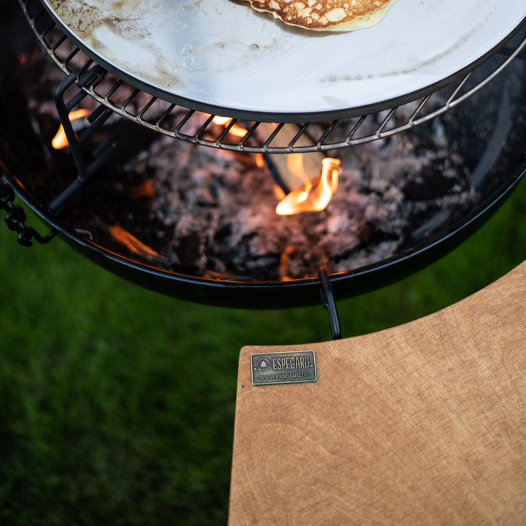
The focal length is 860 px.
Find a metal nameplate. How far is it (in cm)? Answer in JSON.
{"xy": [283, 367], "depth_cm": 76.7}
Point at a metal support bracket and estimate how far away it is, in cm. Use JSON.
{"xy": [75, 142], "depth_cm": 86.3}
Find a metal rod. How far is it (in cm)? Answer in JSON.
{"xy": [329, 304], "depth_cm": 85.9}
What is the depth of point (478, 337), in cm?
78.3
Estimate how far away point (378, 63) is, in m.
0.724
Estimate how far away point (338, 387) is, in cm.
76.7
